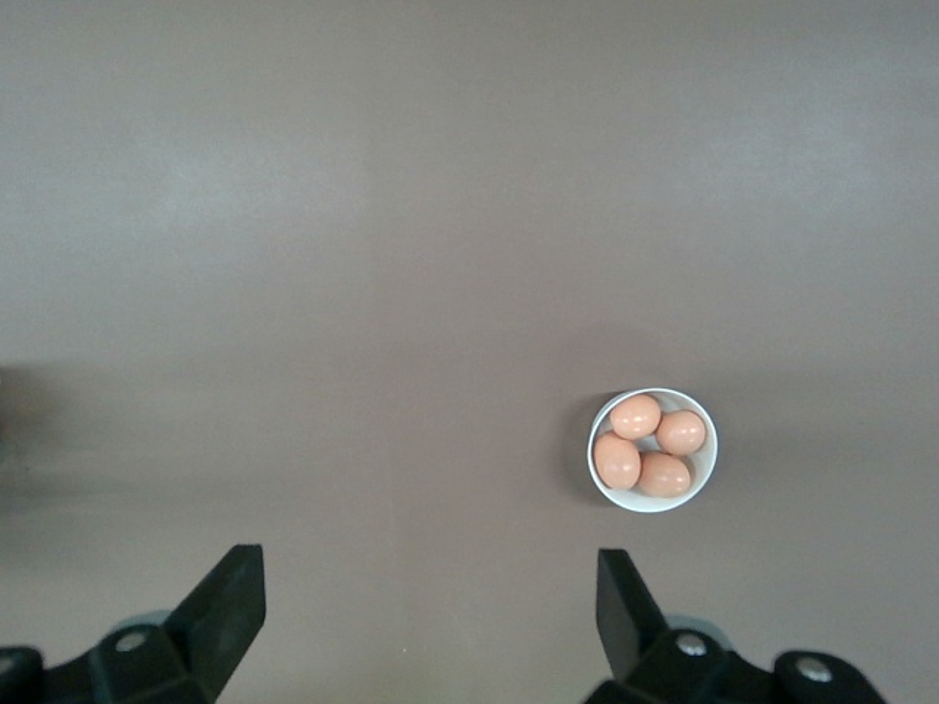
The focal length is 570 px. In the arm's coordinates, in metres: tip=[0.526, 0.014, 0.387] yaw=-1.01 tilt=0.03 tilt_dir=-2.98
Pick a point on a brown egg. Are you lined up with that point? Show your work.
Brown egg: pixel (666, 477)
Spot straight below the gripper: (462, 360)
Error right in the picture ≈ 0.185 m
Error up in the picture ≈ -0.103 m
Picture right, in the arm's axes = (cos(yaw), sin(yaw)) = (cos(-1.01), sin(-1.01)) = (0.532, -0.847)
Picture up, in the arm's axes = (-sin(yaw), cos(yaw)) = (0.847, 0.532)
Move = error right × picture right + error up × picture up = 0.185 × (0.532, -0.847) + (-0.103) × (0.847, 0.532) = (0.011, -0.211) m
Goal = tip + move = (0.526, 0.014) + (0.011, -0.211) = (0.537, -0.197) m
Length of the move = √(0.011² + (-0.211)²) = 0.211 m
Lined up (within 0.02 m)? 0.211 ≥ 0.02, so no
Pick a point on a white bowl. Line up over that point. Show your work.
White bowl: pixel (634, 499)
Spot straight below the gripper: (462, 360)
Error right in the picture ≈ 0.161 m
Error up in the picture ≈ -0.129 m
Picture right, in the arm's axes = (cos(yaw), sin(yaw)) = (cos(-1.01), sin(-1.01)) = (0.532, -0.847)
Picture up, in the arm's axes = (-sin(yaw), cos(yaw)) = (0.847, 0.532)
Move = error right × picture right + error up × picture up = 0.161 × (0.532, -0.847) + (-0.129) × (0.847, 0.532) = (-0.024, -0.205) m
Goal = tip + move = (0.526, 0.014) + (-0.024, -0.205) = (0.502, -0.191) m
Length of the move = √((-0.024)² + (-0.205)²) = 0.206 m
Lined up already (within 0.02 m)? 0.206 ≥ 0.02, so no
